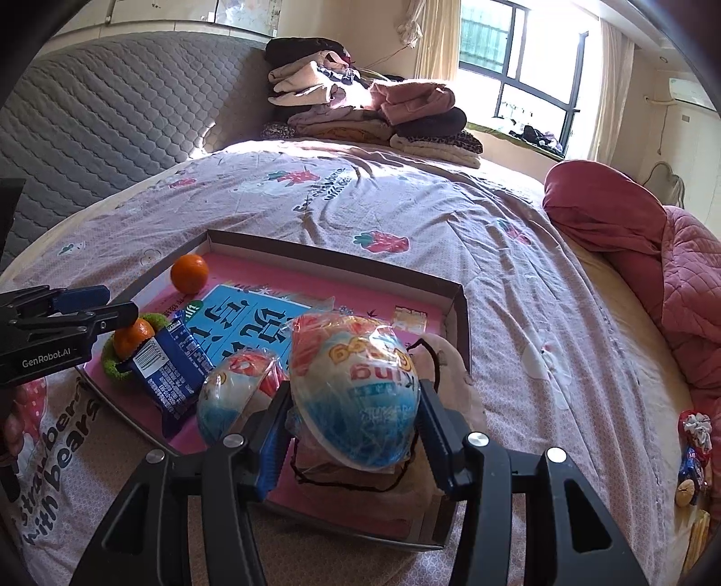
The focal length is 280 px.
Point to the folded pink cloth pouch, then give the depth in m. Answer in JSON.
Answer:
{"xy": [450, 360], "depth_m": 0.133}

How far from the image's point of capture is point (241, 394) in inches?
4.78

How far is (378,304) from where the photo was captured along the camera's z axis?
10.25 inches

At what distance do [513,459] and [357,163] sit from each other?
711 millimetres

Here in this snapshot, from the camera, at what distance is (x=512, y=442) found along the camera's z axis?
161 mm

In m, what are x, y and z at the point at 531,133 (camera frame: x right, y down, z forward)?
(1.751, -1.844, 1.929)

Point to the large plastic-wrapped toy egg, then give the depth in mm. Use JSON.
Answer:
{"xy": [355, 392], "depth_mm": 89}

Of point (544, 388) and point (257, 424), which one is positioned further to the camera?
point (544, 388)

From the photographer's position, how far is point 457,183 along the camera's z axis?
0.613 metres

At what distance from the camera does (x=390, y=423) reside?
87 millimetres

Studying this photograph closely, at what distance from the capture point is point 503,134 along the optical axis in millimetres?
1933

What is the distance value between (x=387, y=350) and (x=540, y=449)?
0.525ft

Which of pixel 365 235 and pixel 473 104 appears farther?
pixel 473 104

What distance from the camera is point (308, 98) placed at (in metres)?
0.900

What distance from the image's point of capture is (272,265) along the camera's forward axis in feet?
0.953

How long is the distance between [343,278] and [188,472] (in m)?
0.236

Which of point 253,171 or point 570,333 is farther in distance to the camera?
point 253,171

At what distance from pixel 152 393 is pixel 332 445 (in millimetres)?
126

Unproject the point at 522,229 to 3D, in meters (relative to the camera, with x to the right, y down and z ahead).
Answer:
(0.326, -0.172, 0.461)
